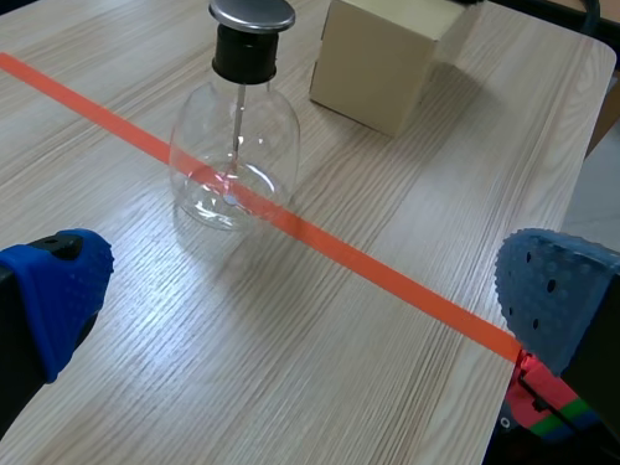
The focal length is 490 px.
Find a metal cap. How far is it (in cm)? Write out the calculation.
Position in the image: (247, 10)
Edge pixels: (210, 4), (294, 18)
Span in pixels = sqrt((294 - 210)^2 + (18 - 4)^2) = 85 px
Physical span: about 4.7 cm
Distance = focal length * physical span / span in pixels = 490 * 4.7 / 85 = 27.1 cm
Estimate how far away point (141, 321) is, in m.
0.311
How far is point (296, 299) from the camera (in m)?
0.334
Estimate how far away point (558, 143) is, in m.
0.482
